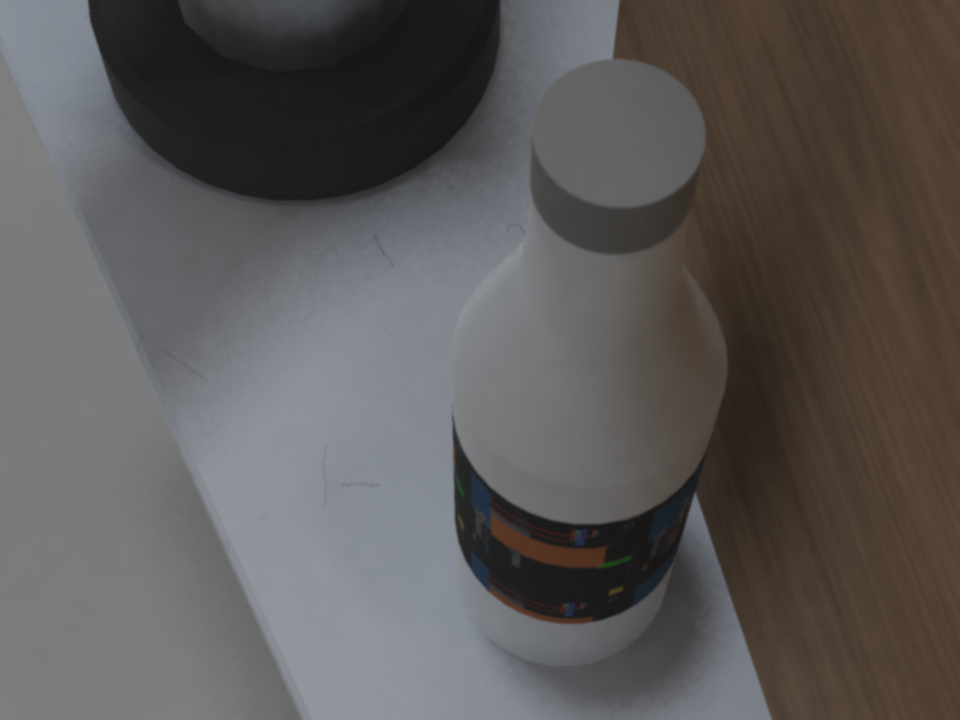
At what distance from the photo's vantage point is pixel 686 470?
0.42 metres

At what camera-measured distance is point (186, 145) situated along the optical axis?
1.874ft

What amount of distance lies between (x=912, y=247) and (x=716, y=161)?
11.8cm

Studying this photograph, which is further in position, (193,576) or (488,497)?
(193,576)

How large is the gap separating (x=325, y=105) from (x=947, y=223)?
0.29m

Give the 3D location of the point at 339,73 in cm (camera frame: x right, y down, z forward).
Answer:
(-4.2, -8.5, 56.8)

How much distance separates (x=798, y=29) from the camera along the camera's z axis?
14.13 inches

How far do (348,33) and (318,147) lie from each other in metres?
0.03

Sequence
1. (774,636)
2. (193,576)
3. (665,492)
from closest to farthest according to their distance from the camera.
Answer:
1. (665,492)
2. (774,636)
3. (193,576)

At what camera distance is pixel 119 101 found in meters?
0.59

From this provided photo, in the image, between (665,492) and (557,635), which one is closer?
(665,492)

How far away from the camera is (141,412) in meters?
1.37

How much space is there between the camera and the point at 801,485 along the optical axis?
0.43m

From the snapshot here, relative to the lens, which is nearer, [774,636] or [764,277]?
[764,277]

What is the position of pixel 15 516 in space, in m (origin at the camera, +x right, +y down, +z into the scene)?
(-0.324, 0.109, 1.336)

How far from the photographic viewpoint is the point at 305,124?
560mm

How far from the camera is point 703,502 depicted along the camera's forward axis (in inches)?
21.35

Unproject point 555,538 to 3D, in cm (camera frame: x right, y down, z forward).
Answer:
(1.7, 4.0, 43.5)

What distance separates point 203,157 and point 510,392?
0.21 metres

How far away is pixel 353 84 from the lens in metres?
0.57

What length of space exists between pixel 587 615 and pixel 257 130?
0.18m

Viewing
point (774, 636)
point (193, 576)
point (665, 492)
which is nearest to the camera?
point (665, 492)

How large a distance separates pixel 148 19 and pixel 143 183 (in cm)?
5.1
